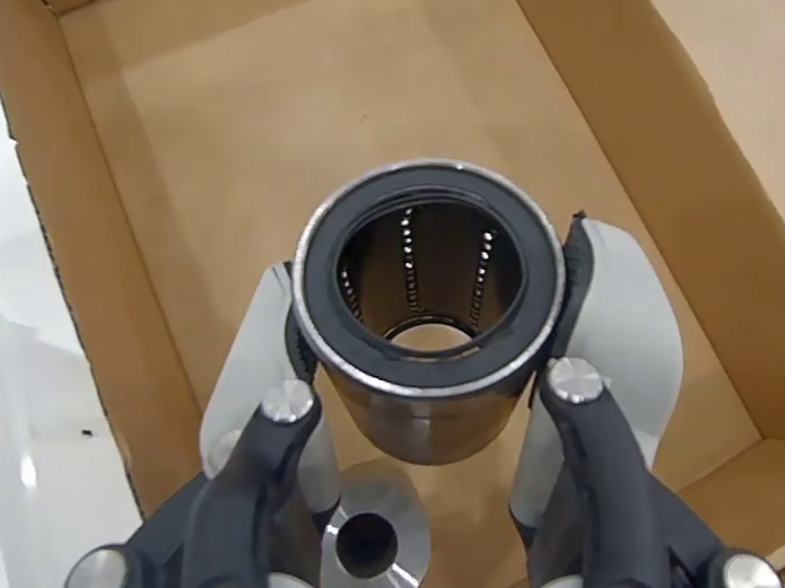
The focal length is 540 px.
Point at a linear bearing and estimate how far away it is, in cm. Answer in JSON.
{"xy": [421, 412], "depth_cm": 10.1}
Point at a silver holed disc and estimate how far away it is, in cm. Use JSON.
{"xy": [376, 547], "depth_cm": 15.9}
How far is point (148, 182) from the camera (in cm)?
22.8
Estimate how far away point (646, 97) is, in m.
0.205
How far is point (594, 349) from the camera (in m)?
0.099
